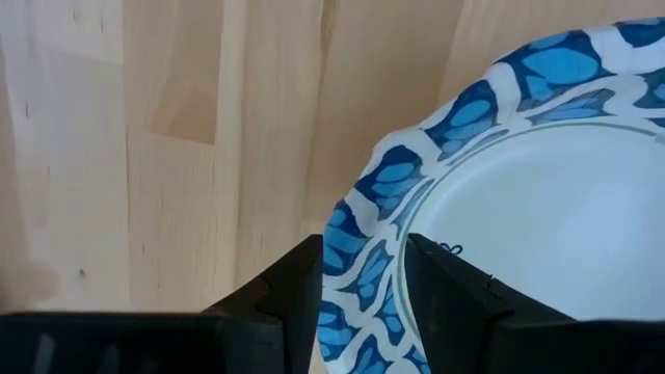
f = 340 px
Distance of the spot at pixel (x=629, y=86) from the lens?
3.6 inches
Report the depth value at the spot at pixel (x=194, y=262).
6.8 inches
How far from the spot at pixel (x=501, y=169) is the spot at pixel (x=203, y=249)?
5.5 inches
Does the spot at pixel (x=197, y=160) appear deeper in the image than the spot at pixel (x=113, y=261)? Return a boolean.
false
For this image, determine the depth of the spot at pixel (x=202, y=35).
5.6 inches
Relative to the camera, is the spot at pixel (x=501, y=169) farther off than the spot at pixel (x=203, y=249)? Return a boolean.
false
